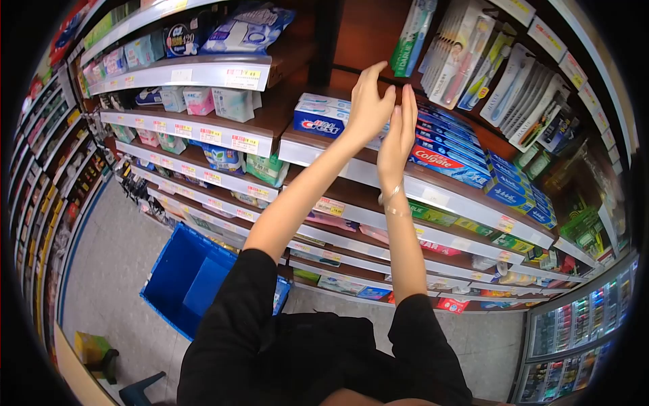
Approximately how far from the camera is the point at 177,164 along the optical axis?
540mm

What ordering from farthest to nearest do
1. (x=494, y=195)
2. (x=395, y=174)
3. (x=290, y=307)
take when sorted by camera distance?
1. (x=290, y=307)
2. (x=494, y=195)
3. (x=395, y=174)

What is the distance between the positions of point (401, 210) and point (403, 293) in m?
0.164

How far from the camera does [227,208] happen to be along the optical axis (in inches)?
27.05

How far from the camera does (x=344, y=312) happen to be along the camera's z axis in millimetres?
1369

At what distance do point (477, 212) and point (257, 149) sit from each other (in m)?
0.496

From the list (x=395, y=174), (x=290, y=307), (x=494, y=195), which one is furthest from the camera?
(x=290, y=307)

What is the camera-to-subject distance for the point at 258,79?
10.45 inches

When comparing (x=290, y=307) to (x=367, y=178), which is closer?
(x=367, y=178)

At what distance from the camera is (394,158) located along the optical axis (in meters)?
0.277

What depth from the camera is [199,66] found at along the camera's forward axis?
262mm

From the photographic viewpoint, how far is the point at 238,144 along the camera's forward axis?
394 millimetres

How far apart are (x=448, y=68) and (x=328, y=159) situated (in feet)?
0.881

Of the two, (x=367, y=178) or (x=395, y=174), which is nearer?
(x=395, y=174)

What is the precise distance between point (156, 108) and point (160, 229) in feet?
5.037

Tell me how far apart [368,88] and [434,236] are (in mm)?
421

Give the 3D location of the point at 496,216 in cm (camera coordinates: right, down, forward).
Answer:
(40.5, 3.7, 37.4)

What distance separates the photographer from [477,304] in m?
1.183

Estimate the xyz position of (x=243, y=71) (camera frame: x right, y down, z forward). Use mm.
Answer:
(-131, -201, 262)

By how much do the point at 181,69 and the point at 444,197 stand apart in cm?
58.3

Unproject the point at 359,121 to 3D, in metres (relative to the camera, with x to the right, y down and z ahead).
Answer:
(0.044, -0.106, 0.264)

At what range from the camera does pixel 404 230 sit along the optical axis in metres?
0.335
